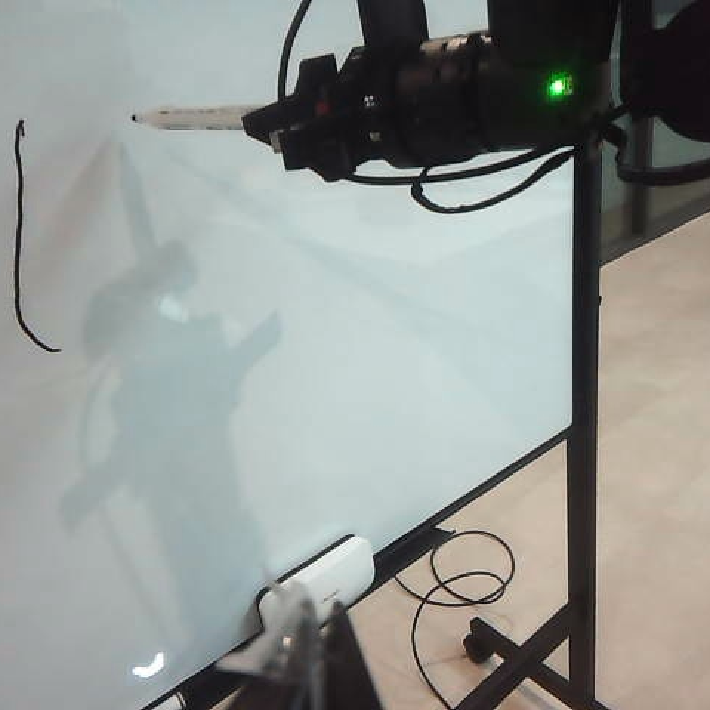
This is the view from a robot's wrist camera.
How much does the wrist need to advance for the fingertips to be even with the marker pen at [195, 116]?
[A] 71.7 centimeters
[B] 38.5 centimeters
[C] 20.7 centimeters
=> [B]
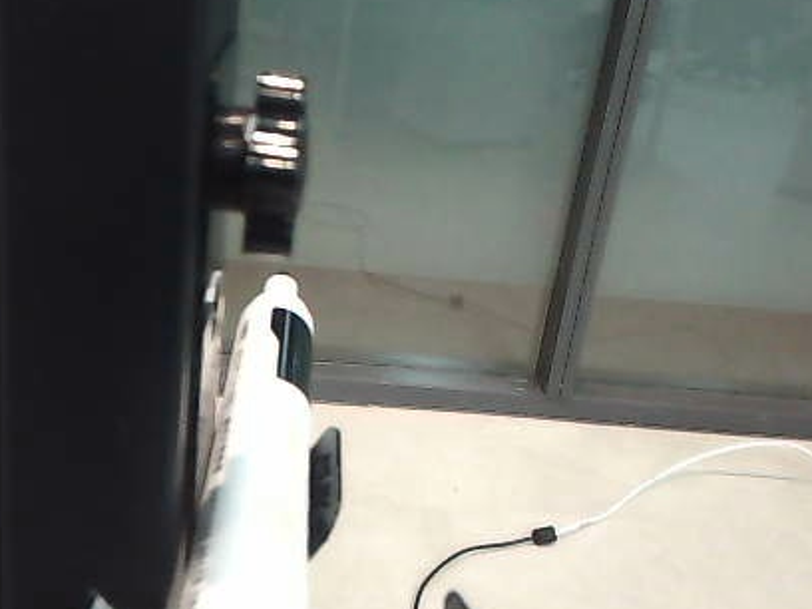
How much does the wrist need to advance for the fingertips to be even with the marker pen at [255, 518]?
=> 1.8 centimeters
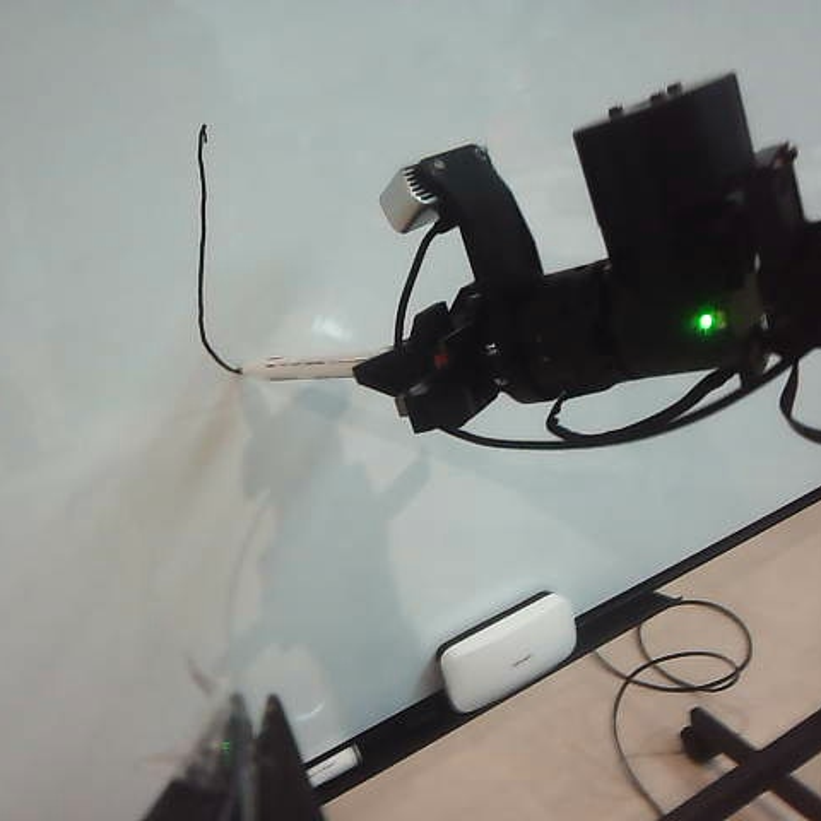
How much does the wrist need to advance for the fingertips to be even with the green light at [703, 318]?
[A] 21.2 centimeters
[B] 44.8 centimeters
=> [A]
